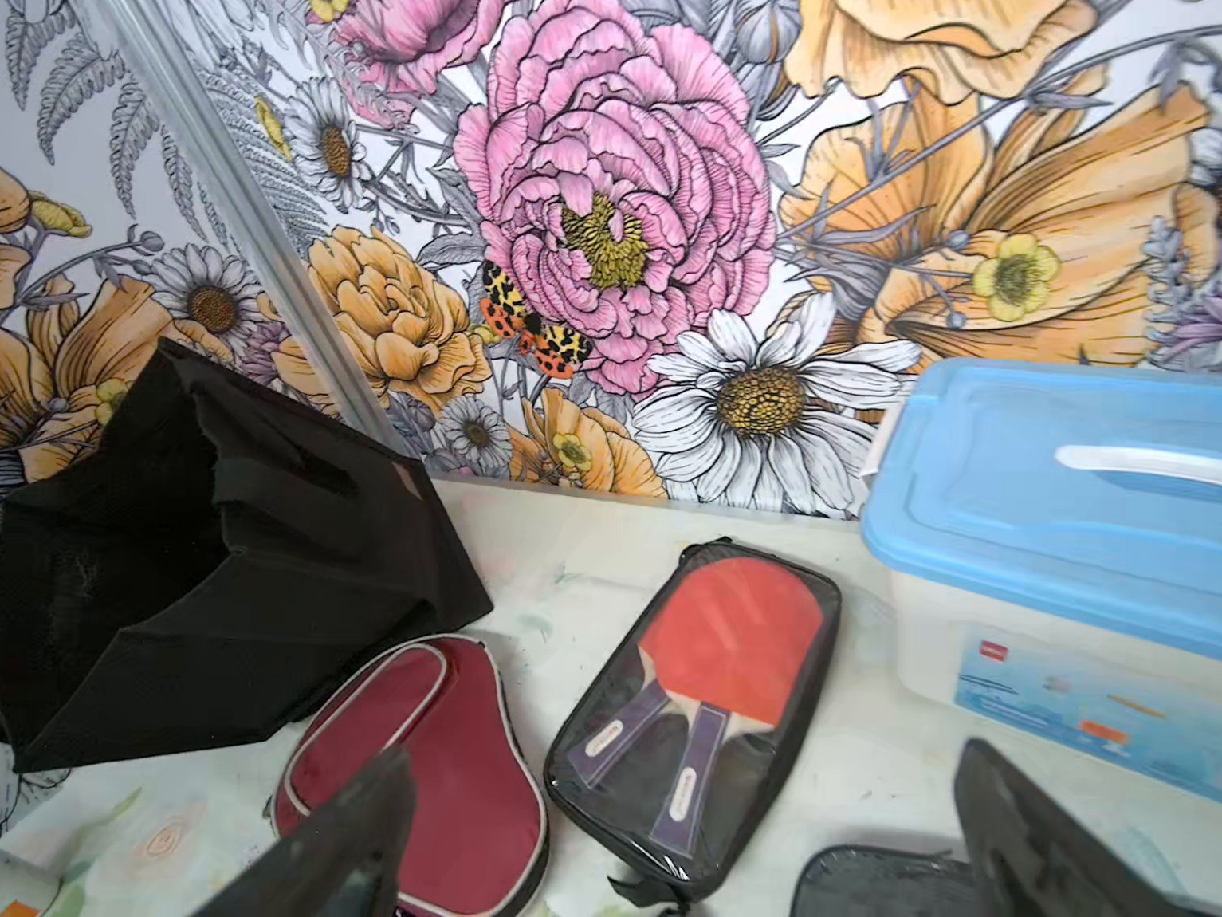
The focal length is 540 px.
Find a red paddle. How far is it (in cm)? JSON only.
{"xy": [727, 643], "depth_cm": 48.9}
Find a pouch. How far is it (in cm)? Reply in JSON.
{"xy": [673, 749], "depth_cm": 42.3}
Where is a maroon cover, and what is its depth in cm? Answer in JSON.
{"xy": [424, 702], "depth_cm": 46.8}
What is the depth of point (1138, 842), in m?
0.350
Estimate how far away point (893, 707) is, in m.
0.445
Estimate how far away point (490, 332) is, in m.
0.692
